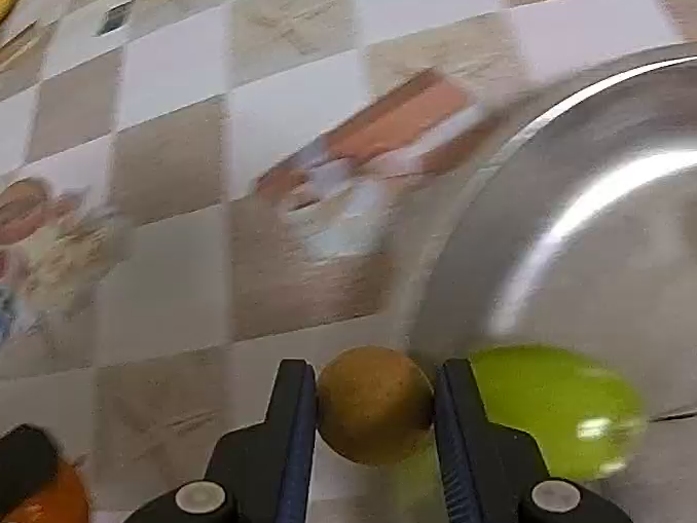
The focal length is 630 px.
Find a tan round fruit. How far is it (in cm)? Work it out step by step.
Location: (372, 389)
Edge pixels: (375, 346), (375, 464)
Size in pixels = 464 - 346 = 118 px
Actual size ≈ 2.6 cm
Depth = focal length * actual size / size in pixels = 630 * 2.6 / 118 = 13.9 cm
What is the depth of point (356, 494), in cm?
19.2
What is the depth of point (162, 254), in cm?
25.9
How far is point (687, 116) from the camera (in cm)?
19.8
